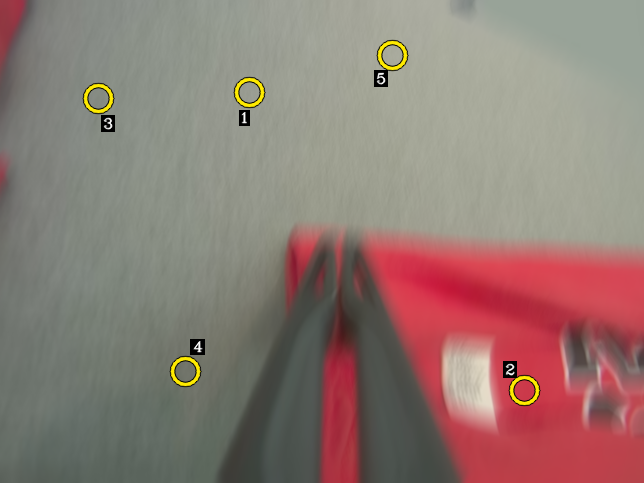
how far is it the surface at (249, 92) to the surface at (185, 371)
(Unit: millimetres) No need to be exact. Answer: 124 millimetres.
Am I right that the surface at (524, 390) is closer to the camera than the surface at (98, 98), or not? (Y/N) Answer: N.
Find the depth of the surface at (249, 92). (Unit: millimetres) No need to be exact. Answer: 154 millimetres.
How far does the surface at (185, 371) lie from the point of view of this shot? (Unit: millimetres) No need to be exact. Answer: 109 millimetres.
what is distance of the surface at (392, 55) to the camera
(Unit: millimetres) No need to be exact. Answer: 205 millimetres.
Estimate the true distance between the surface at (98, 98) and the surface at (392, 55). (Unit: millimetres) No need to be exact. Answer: 168 millimetres.
